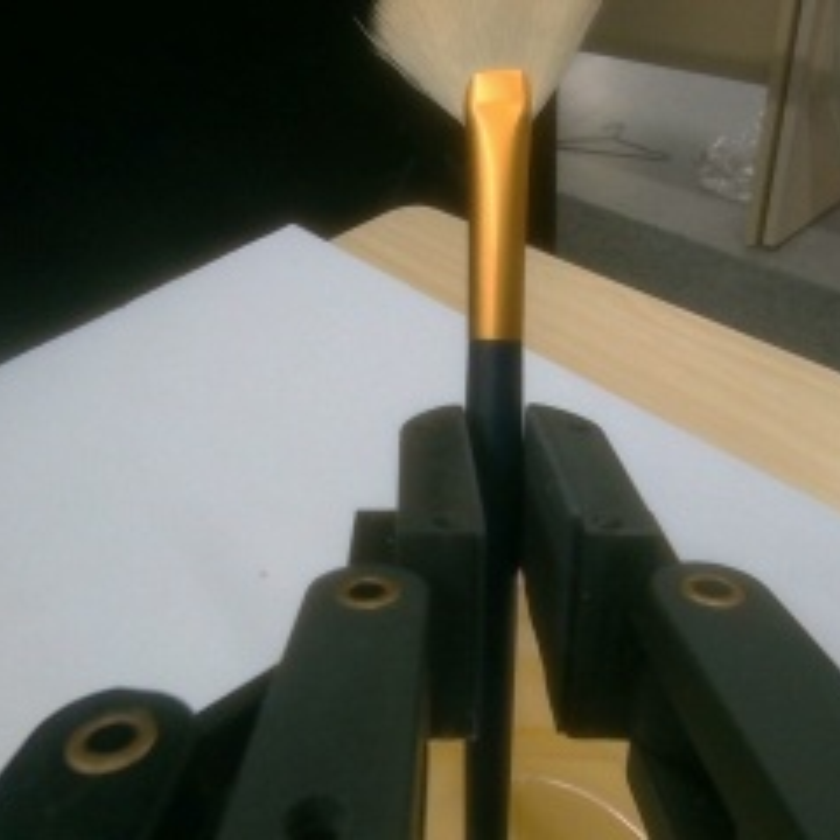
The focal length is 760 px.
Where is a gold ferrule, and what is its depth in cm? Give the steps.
Position in the image: (498, 99)
Opposite edges: (498, 71), (498, 337)
Size in pixels = 337 - 71 = 266 px
Actual size ≈ 3.0 cm
Distance = focal length × actual size / size in pixels = 760 × 3.0 / 266 = 8.6 cm
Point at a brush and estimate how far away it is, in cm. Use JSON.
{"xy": [481, 50], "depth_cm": 8.7}
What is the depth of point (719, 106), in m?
2.243
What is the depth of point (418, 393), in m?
0.354
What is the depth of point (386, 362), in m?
0.376
